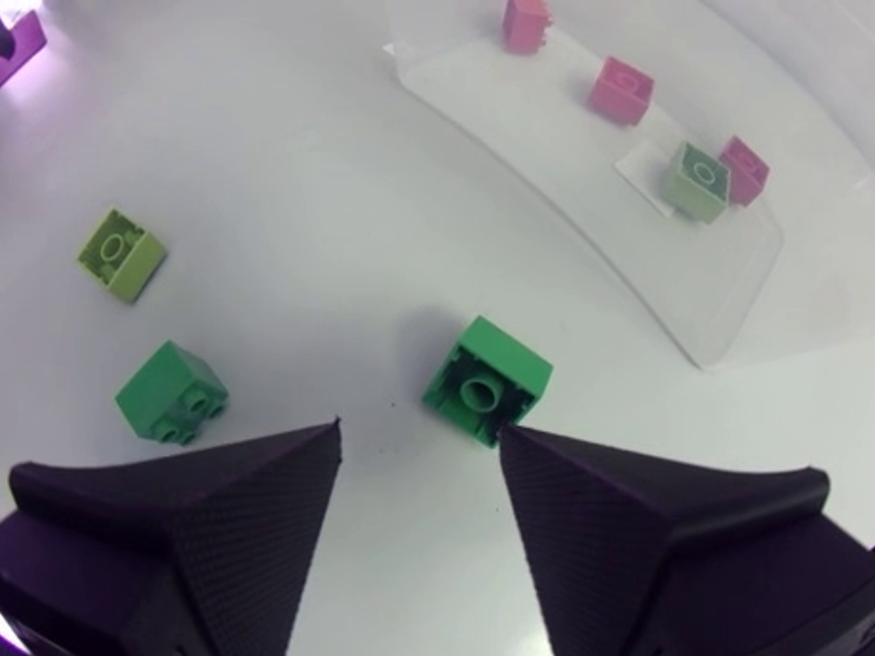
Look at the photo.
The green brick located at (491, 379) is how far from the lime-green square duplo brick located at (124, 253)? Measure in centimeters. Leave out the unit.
16.2
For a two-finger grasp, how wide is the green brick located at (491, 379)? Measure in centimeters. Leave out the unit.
3.2
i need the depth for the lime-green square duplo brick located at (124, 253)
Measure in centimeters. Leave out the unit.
15.6
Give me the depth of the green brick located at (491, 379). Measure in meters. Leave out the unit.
0.139
